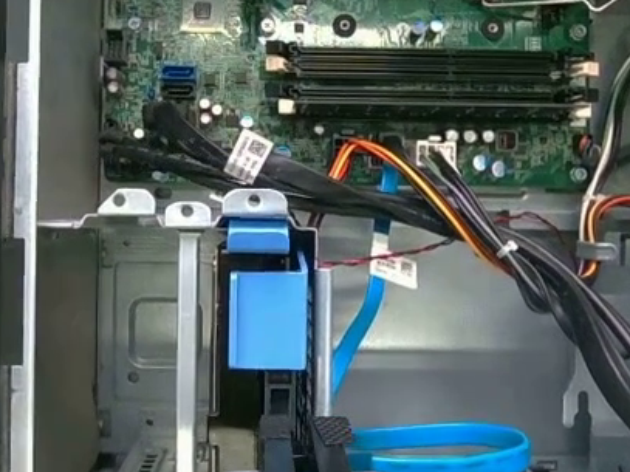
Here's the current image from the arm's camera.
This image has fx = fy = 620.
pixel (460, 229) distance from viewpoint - 25.9 centimetres
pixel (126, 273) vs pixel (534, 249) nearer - Pixel (534, 249)
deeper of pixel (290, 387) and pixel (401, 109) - Pixel (401, 109)
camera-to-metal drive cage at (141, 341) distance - 31.4 centimetres
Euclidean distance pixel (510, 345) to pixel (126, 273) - 20.5 centimetres
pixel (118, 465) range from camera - 30.3 centimetres
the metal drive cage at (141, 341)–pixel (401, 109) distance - 17.4 centimetres
